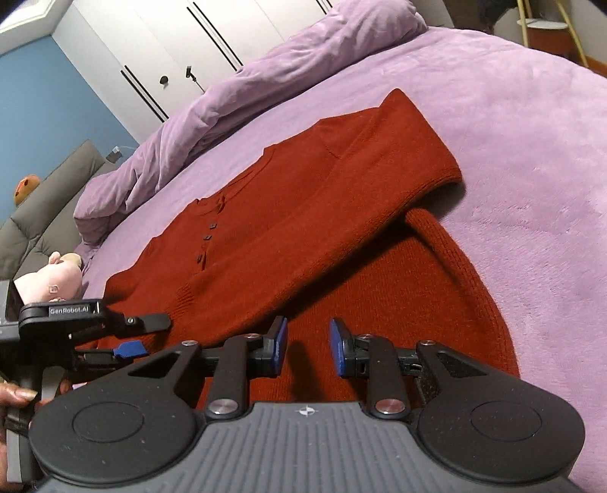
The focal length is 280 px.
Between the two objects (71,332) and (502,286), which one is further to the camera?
(71,332)

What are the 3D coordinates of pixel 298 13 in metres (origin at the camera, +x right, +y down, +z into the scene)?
(-0.075, -1.661, 1.422)

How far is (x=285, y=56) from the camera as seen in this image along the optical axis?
655 mm

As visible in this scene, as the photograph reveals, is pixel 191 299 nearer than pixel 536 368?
No

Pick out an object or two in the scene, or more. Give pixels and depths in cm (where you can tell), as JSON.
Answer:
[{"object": "rumpled purple duvet", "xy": [266, 91], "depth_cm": 68.8}, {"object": "pink plush toy", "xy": [57, 279]}, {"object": "rust-red cardigan", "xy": [288, 243]}, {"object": "purple bed cover", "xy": [531, 152], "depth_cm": 14.4}]

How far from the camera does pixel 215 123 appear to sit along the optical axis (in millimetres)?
773

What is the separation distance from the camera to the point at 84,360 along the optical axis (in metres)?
0.166

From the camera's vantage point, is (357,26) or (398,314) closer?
(398,314)

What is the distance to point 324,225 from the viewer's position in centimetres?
20.4

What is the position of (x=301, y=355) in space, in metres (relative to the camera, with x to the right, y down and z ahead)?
(-0.004, 0.054, 0.145)

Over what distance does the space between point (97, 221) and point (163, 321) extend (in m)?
1.141

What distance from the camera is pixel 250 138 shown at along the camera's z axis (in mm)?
589

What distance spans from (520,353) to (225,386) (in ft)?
0.357

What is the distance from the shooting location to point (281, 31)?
5.020 ft

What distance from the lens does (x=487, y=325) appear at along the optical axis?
0.097m

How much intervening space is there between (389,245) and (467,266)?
0.048 metres

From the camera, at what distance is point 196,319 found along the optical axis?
0.214 meters

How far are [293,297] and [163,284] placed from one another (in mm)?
253
